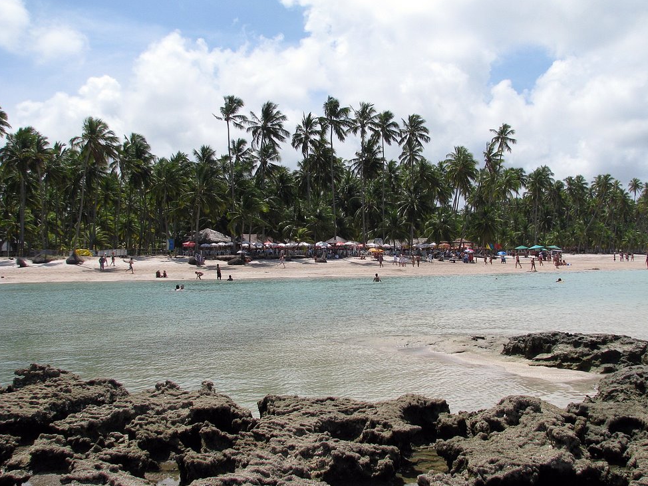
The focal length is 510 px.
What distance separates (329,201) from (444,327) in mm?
57454

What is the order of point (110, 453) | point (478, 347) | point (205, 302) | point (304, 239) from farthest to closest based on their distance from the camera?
point (304, 239) → point (205, 302) → point (478, 347) → point (110, 453)

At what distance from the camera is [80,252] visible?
47876 millimetres

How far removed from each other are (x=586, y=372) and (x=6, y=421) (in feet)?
30.6

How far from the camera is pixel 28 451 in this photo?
5419mm

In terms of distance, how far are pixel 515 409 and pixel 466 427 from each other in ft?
2.02

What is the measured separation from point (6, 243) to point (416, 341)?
230ft

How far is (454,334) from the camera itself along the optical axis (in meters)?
14.0

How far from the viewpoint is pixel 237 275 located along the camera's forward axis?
38960 mm

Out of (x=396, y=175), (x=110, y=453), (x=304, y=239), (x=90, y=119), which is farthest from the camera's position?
(x=396, y=175)

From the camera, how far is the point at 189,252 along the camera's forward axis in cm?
5526

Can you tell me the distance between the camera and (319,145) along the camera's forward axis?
6540 centimetres

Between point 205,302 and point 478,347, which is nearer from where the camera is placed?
point 478,347

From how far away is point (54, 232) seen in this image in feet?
230

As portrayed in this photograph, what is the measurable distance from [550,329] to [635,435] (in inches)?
381

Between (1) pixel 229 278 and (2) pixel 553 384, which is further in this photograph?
(1) pixel 229 278

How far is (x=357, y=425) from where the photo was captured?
5798 mm

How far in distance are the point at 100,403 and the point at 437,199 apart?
250 ft

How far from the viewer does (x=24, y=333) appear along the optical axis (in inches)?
580

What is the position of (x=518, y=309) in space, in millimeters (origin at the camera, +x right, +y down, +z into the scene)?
(7605, 2598, 19724)

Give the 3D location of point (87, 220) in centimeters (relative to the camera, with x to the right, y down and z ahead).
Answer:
(-3044, -292, 6532)

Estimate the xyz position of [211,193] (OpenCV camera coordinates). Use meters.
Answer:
(-11.20, -4.99, 50.62)

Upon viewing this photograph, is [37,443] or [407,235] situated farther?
[407,235]
